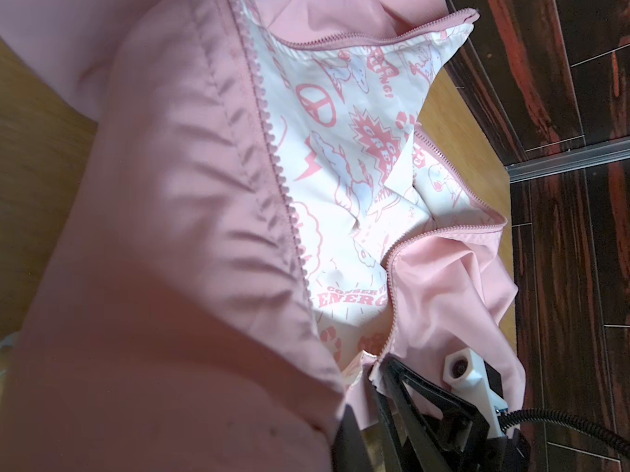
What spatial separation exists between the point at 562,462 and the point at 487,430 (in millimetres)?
576

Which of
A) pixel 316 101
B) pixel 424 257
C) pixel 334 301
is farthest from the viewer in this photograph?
pixel 424 257

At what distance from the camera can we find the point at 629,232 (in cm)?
61.8

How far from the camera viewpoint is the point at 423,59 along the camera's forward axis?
28.2cm

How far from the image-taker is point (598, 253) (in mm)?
642

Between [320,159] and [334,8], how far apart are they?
13.7 cm

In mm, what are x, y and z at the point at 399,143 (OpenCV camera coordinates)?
(67, -68, 247)

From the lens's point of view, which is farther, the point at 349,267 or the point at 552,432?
the point at 552,432

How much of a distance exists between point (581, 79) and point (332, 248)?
0.61 m

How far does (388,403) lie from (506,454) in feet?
0.26

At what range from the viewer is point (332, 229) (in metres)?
0.20

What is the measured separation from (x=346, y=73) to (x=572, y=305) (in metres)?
0.72

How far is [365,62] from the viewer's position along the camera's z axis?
9.41 inches

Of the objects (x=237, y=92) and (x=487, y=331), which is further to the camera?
(x=487, y=331)

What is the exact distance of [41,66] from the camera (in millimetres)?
127

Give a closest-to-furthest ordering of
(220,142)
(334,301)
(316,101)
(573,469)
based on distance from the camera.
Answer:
1. (220,142)
2. (316,101)
3. (334,301)
4. (573,469)

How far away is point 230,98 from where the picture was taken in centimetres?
9.7

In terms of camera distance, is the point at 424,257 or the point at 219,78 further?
the point at 424,257

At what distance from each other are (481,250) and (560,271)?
0.53m

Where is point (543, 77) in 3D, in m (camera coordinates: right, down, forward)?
(0.401, -0.260, 0.543)

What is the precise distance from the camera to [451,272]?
30.4 cm

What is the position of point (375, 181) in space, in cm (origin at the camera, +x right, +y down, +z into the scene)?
(4.3, -3.5, 22.0)

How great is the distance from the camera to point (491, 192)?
0.64 meters
